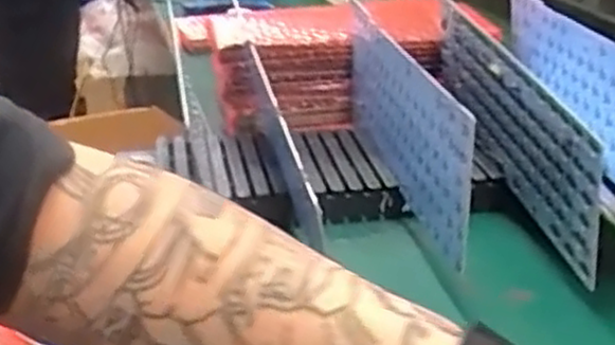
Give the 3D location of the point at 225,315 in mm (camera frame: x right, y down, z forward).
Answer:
(-32, 57, 322)

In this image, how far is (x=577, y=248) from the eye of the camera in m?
0.573

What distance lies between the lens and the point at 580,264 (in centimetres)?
57.1

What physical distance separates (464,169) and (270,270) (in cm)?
24.4

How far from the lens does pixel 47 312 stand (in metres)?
0.337

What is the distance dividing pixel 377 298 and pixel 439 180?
0.258 m

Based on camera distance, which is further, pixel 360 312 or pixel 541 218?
pixel 541 218

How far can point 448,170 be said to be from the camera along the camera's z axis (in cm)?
55.1

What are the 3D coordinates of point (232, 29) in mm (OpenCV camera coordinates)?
(-75, -144, 812)

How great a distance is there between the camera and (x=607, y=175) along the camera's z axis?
687 mm

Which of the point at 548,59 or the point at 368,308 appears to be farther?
the point at 548,59

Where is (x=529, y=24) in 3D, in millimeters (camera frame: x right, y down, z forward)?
(221, -147, 801)

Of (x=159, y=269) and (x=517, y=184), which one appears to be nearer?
(x=159, y=269)

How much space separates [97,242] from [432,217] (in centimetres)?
33.2

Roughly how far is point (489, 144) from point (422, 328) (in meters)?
0.434

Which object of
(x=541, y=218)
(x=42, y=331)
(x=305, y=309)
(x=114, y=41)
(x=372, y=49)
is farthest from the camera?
(x=114, y=41)

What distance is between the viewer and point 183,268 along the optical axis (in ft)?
1.062

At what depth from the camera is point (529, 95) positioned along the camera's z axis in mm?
610

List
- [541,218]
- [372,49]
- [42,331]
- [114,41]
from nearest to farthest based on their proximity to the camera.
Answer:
[42,331] < [541,218] < [372,49] < [114,41]

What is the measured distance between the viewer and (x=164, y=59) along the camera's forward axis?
88.29 inches

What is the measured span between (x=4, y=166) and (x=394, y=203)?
1.354 feet

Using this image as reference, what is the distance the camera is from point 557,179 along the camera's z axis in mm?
584

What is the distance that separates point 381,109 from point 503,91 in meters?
0.105
